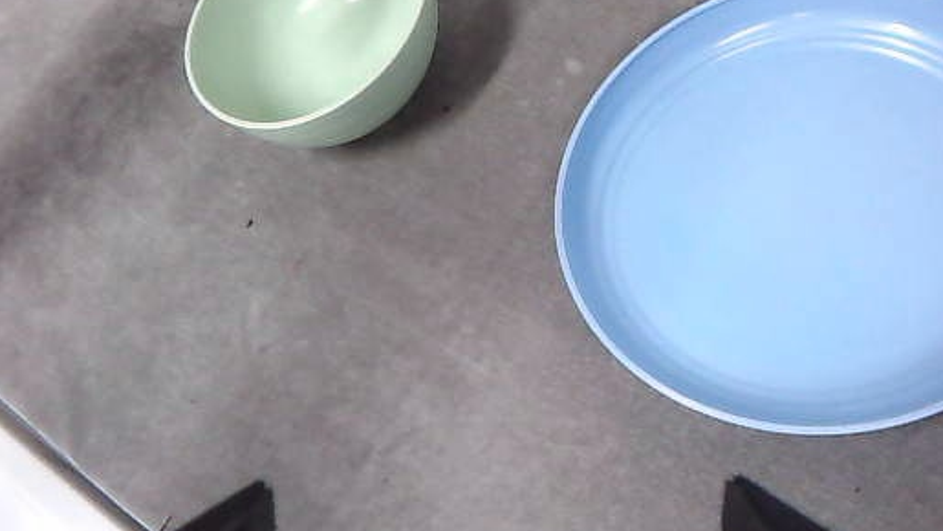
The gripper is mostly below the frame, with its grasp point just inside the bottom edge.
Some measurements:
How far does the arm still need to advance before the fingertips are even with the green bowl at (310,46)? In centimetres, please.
about 38.3 centimetres
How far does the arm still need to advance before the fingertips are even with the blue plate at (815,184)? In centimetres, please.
about 24.0 centimetres
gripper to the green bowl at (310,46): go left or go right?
left
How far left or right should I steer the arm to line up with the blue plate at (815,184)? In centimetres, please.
right 13.3 centimetres
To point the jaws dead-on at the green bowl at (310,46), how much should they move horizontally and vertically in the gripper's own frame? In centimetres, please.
left 10.5 centimetres, then up 4.1 centimetres
